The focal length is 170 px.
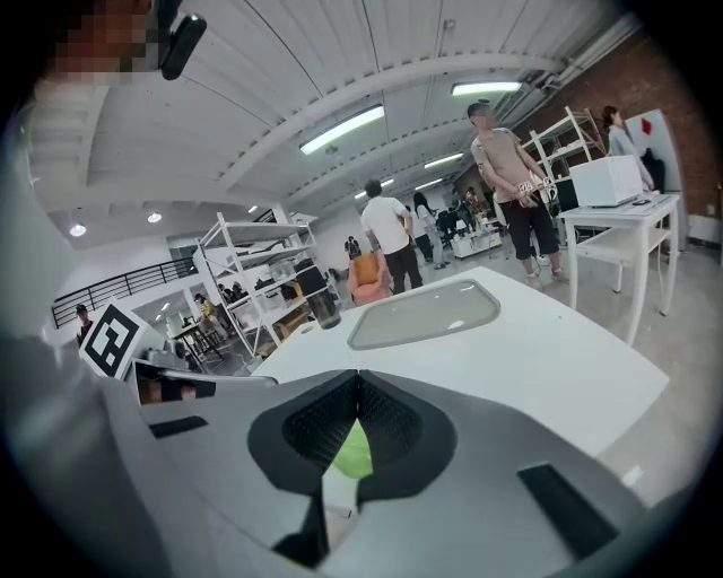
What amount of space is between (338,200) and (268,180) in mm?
2682

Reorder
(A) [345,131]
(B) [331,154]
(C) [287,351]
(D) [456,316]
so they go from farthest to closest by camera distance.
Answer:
(B) [331,154] → (A) [345,131] → (C) [287,351] → (D) [456,316]

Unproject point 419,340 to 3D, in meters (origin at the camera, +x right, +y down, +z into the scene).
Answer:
(0.124, 0.114, 0.330)

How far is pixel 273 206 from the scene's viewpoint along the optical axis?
3267mm

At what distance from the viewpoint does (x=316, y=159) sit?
2.747 m

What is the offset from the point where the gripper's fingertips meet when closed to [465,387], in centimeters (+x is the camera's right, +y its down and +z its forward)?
(15.1, 8.6, 8.1)

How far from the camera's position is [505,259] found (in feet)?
7.395

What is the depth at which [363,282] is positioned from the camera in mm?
2605

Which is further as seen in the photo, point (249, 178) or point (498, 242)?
point (498, 242)

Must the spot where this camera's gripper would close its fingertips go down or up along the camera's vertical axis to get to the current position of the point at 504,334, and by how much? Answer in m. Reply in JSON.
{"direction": "down", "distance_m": 0.031}

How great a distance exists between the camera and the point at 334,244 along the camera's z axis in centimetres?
547.8

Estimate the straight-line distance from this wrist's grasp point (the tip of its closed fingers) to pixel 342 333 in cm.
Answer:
41.8

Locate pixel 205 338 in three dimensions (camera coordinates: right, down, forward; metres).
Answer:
(-2.422, 0.831, 2.066)

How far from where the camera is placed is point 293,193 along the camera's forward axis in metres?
3.656

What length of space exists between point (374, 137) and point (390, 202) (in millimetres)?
2031

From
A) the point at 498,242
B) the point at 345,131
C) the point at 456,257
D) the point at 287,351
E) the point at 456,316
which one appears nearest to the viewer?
the point at 456,316

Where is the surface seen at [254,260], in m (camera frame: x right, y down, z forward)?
(-1.339, -0.320, 1.970)

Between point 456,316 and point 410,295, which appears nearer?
point 456,316

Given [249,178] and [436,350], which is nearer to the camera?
[436,350]

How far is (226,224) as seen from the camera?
1557mm

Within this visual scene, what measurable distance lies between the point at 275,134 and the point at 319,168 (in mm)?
1605

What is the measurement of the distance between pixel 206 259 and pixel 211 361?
6.922 ft

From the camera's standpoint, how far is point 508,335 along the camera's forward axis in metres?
0.225

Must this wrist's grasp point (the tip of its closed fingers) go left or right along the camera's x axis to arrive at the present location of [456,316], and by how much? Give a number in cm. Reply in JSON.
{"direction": "right", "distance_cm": 22.3}

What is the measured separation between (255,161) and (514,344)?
2.893 metres

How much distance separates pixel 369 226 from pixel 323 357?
1.811 metres

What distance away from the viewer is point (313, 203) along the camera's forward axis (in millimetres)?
4665
